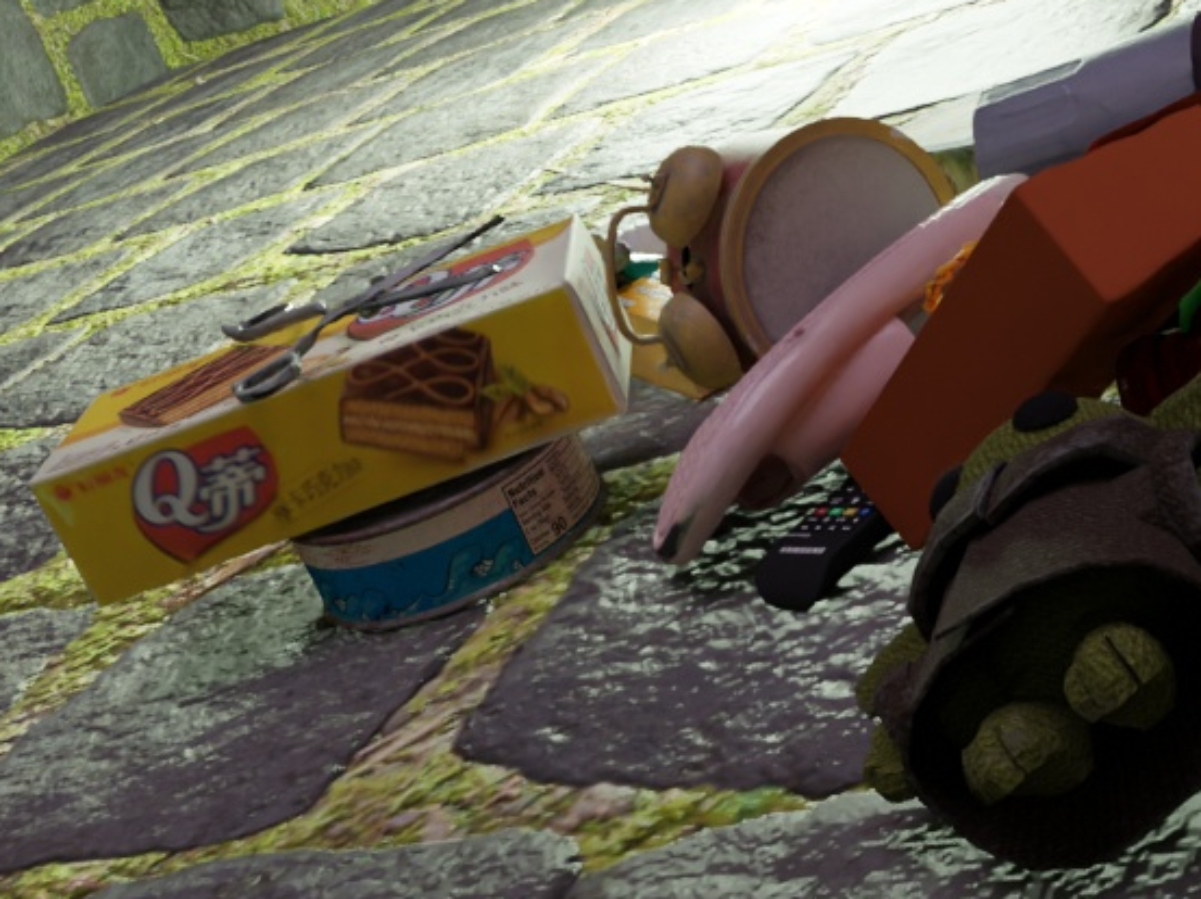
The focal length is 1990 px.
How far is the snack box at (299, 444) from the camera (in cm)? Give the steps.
Opposite edges: (44, 513), (612, 307)
Actual size ≈ 25.1 cm
Size in pixels = √((612 − 44)² + (513 − 307)²) = 604 px
Distance = focal length × actual size / size in pixels = 1990 × 25.1 / 604 = 82.7 cm
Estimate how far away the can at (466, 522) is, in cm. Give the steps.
Opposite edges: (318, 594), (601, 485)
Actual size ≈ 12.9 cm
Size in pixels = √((601 − 318)² + (594 − 485)²) = 303 px
Distance = focal length × actual size / size in pixels = 1990 × 12.9 / 303 = 84.7 cm
